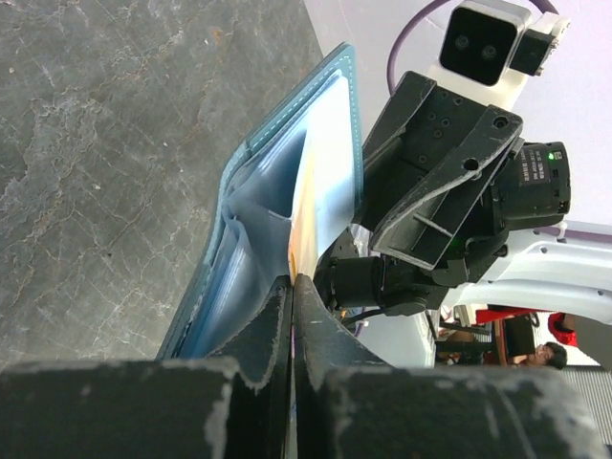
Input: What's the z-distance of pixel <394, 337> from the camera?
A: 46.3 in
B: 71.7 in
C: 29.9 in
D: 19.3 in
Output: C
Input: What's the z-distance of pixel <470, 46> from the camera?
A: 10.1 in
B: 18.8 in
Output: A
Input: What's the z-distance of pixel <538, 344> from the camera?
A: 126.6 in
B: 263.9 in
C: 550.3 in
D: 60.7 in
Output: A
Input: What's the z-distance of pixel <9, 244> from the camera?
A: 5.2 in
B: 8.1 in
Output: B
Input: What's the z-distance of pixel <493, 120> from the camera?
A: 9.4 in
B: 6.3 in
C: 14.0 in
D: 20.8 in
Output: A
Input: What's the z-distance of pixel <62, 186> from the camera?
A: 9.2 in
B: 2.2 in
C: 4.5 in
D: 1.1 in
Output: A
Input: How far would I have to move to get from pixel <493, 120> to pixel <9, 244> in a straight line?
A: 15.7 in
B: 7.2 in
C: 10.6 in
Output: C
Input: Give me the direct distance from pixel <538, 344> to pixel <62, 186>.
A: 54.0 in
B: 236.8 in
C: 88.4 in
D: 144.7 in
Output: D
